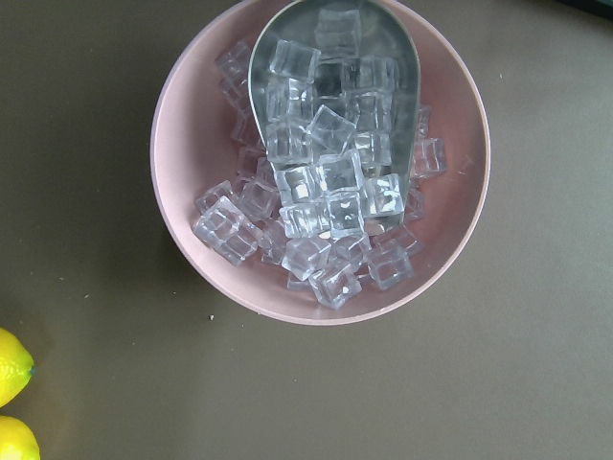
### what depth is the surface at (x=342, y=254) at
28.0 centimeters

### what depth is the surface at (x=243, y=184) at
31.9 centimeters

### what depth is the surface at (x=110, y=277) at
34.9 centimeters

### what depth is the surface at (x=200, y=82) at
28.0 centimeters

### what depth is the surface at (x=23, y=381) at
31.5 centimeters

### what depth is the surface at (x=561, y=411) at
37.0 centimeters

